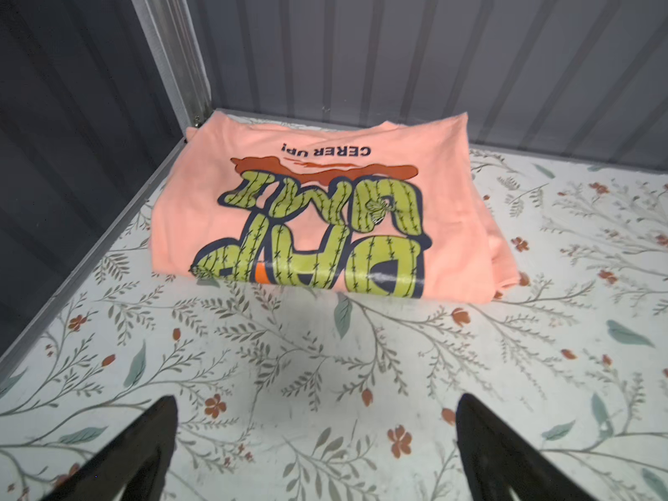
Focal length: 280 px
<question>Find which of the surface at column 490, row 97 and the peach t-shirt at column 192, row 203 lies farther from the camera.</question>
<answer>the surface at column 490, row 97</answer>
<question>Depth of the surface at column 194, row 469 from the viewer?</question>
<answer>0.172 m</answer>
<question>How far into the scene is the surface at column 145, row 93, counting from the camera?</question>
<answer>0.360 m</answer>
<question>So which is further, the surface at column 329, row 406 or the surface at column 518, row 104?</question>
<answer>the surface at column 518, row 104</answer>
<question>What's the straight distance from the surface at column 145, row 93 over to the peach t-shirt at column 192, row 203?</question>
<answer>0.235 m</answer>
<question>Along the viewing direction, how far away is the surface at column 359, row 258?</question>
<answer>0.234 m</answer>
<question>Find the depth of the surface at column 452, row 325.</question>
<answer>0.240 m</answer>
